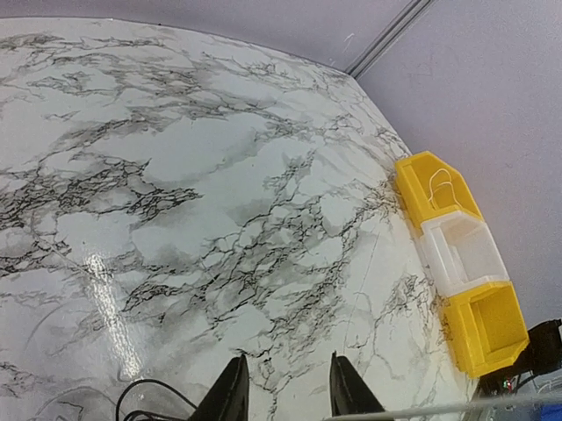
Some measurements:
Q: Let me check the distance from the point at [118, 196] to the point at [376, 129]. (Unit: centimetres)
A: About 52.6 centimetres
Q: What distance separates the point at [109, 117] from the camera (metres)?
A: About 0.237 metres
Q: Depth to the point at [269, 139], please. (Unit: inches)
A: About 13.9 inches
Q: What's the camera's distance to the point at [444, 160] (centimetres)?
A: About 64.3 centimetres
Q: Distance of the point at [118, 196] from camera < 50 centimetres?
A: Yes
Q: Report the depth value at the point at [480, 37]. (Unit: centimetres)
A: About 50.5 centimetres
